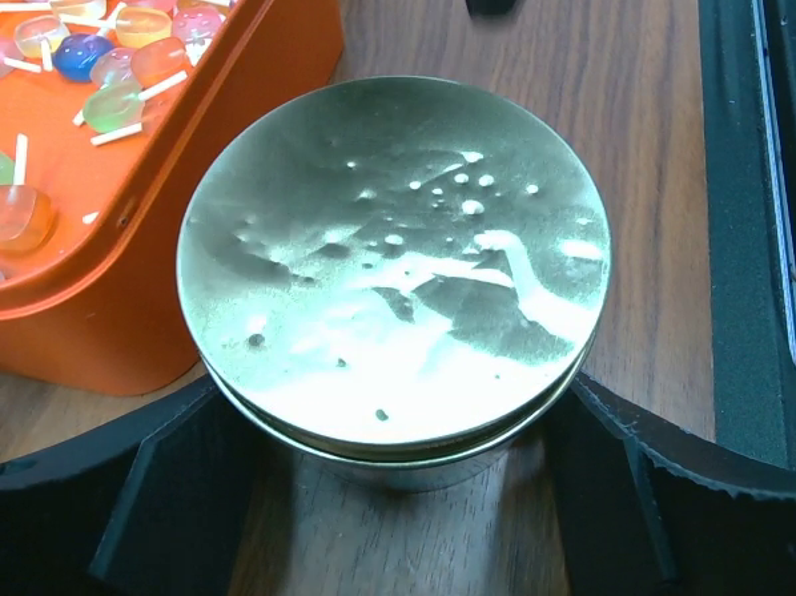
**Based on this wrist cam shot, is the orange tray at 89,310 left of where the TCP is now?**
Yes

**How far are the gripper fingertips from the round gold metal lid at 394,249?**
It measures 6.0 cm.

